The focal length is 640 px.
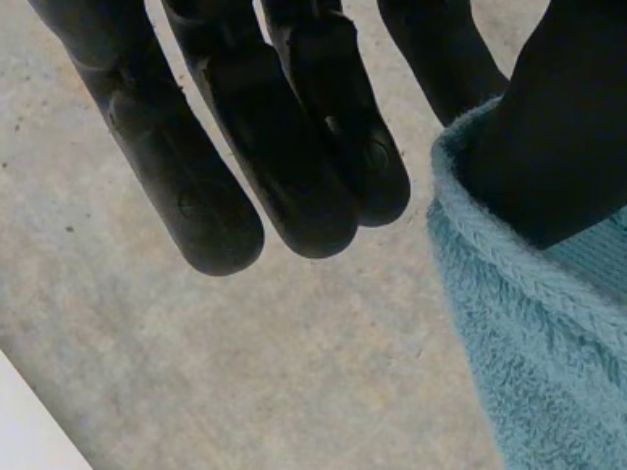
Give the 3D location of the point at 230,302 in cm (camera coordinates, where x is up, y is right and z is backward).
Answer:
(-6.8, -8.1, -64.0)

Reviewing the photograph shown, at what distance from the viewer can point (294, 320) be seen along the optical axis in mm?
632

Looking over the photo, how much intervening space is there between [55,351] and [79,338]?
2.6cm

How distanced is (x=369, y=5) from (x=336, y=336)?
341mm

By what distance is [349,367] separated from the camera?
0.622m

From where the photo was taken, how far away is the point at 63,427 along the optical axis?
638mm

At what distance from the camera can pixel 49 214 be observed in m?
0.668

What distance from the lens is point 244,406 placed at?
0.628 meters

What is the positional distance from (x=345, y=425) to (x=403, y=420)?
5.7 cm

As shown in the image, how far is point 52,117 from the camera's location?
0.679 meters

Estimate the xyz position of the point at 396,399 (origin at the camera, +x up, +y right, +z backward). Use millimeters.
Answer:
(-163, 82, -614)

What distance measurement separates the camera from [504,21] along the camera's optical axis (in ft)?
2.121

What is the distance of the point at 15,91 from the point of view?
0.685 meters

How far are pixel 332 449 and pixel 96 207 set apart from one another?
33.7 cm

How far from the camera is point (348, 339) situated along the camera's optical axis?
625 mm

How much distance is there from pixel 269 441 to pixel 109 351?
0.181 m

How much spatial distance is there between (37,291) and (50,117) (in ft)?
0.579

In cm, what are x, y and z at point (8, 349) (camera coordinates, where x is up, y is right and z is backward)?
(-11.3, -29.5, -65.2)
